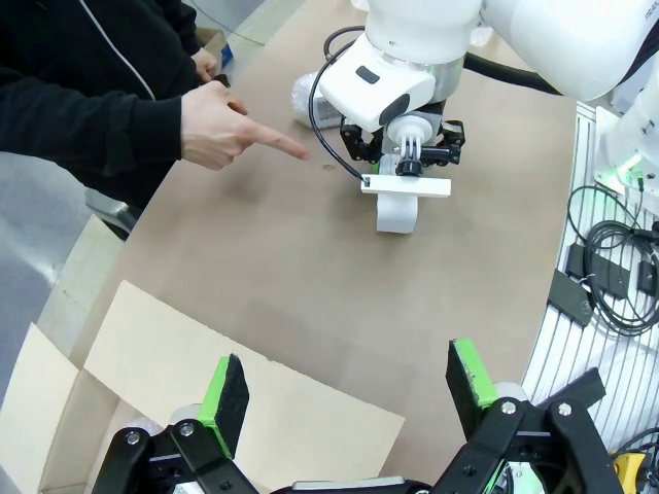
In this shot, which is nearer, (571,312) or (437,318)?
(437,318)

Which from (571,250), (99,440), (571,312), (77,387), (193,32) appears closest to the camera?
(77,387)

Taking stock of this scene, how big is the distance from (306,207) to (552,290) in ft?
1.467

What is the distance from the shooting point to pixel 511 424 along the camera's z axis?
3.30 inches

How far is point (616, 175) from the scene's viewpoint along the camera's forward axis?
0.629 meters

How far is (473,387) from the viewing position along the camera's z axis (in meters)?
0.107

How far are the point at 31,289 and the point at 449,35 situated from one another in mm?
2121

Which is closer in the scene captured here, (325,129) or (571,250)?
(325,129)

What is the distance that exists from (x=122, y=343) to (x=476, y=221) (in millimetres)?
473

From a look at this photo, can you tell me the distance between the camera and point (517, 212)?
0.487m

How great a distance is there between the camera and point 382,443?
311 mm

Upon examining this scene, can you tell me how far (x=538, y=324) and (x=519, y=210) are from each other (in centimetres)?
16.5

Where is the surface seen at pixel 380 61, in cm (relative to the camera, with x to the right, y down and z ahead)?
(4.5, -16.5, 29.5)

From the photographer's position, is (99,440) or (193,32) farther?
(193,32)

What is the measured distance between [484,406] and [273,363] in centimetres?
27.3

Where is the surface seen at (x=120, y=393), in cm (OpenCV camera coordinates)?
(-22.7, 15.6, 34.3)

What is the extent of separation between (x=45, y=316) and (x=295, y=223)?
5.561 feet

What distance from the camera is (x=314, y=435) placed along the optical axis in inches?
12.53

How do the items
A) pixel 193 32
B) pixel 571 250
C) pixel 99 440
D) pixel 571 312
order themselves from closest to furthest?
pixel 99 440
pixel 571 312
pixel 571 250
pixel 193 32

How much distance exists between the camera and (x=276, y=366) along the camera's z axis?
0.343 metres

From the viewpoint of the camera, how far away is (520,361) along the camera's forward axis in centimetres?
42.0

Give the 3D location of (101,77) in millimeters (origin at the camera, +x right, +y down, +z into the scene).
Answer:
(-366, -279, 476)

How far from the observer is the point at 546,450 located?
84mm
